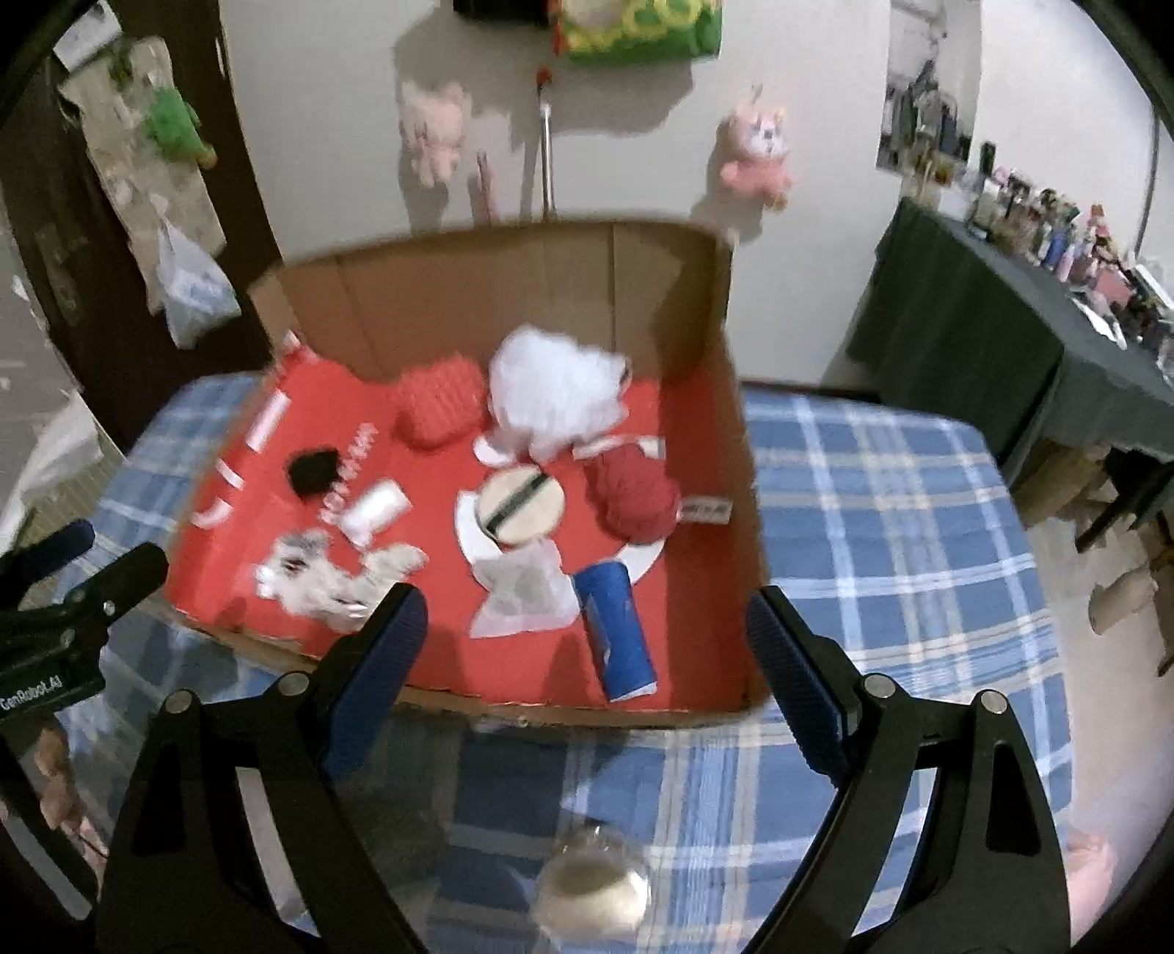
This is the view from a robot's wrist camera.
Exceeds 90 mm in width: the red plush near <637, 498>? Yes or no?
no

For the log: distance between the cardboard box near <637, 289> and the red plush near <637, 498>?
148 mm

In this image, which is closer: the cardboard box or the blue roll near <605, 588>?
the blue roll

